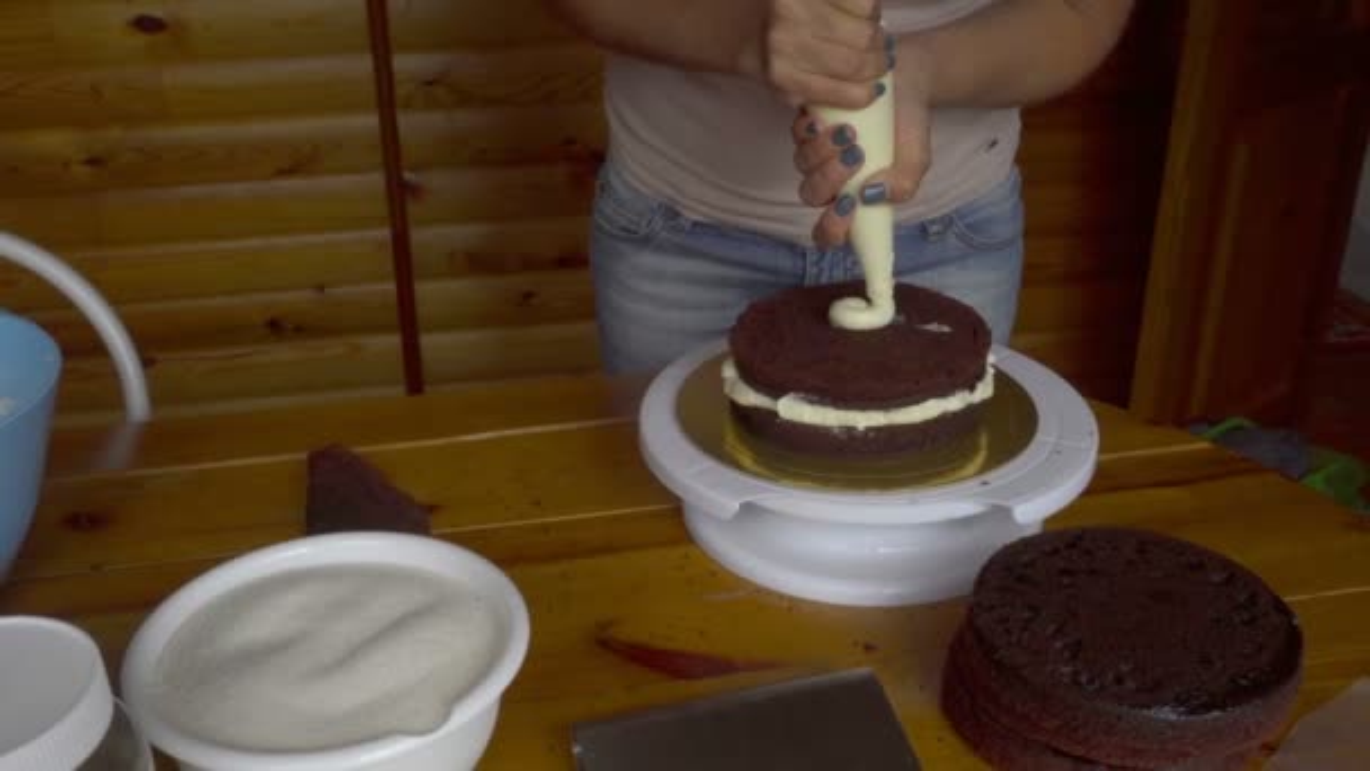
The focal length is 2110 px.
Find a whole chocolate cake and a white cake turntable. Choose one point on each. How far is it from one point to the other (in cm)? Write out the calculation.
Whole chocolate cake: at (857, 373), depth ≈ 133.3 cm
White cake turntable: at (866, 499), depth ≈ 126.9 cm
Difference across the image ≈ 7.6 cm
Depth difference = 133.3 - 126.9 = 6.4 cm
Straight-line distance = √(difference across the image² + depth difference²) = √(7.6² + 6.4²) = 9.9 cm
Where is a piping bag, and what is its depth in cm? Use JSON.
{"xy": [868, 213], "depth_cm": 135.4}
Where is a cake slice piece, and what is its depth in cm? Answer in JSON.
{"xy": [357, 497], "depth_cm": 137.5}
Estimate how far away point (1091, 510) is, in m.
1.400
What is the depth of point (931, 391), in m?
1.327
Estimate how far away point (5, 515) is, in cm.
124.5
